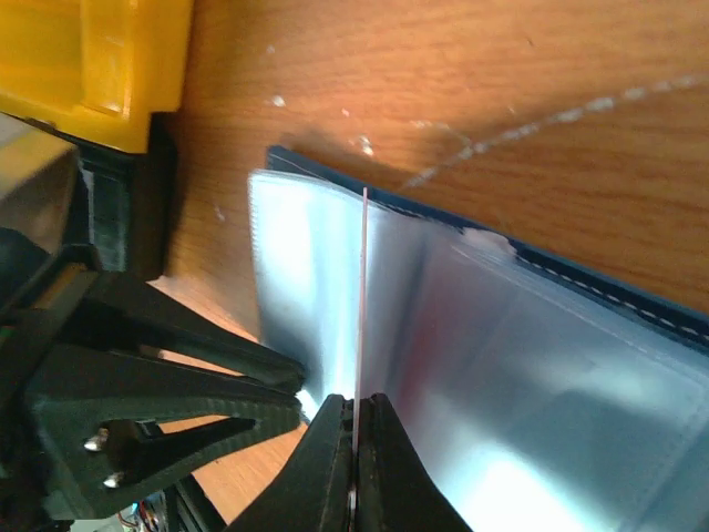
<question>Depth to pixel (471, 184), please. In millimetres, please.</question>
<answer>103mm</answer>
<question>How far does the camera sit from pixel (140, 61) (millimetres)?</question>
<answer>173mm</answer>
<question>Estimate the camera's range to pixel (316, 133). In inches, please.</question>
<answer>5.7in</answer>
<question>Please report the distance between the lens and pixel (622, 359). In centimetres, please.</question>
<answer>8.2cm</answer>
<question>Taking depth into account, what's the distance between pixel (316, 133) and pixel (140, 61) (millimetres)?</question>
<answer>88mm</answer>
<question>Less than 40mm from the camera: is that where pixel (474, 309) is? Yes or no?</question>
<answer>No</answer>
